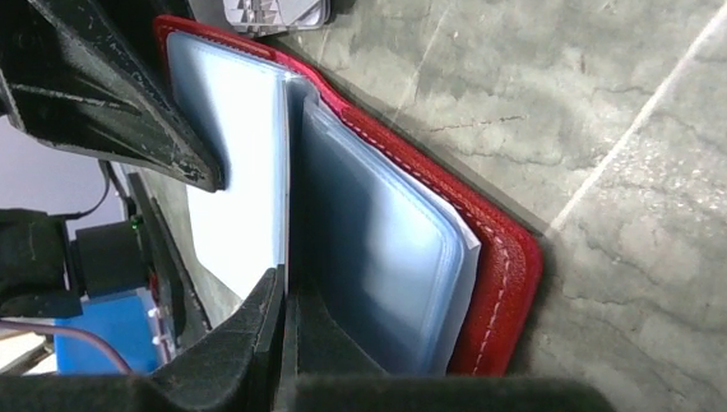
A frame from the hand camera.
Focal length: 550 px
Prompt: Work out how far pixel (406,142) is from the camera's viewpoint. Report lengths in mm.
Response: 113 mm.

Prompt: Work out how far pixel (324,101) is from the camera's viewpoint. Report lengths in mm.
Response: 137 mm.

Prompt: Work out how far pixel (531,40) is from the camera's viewpoint. Report lengths in mm.
Response: 83 mm.

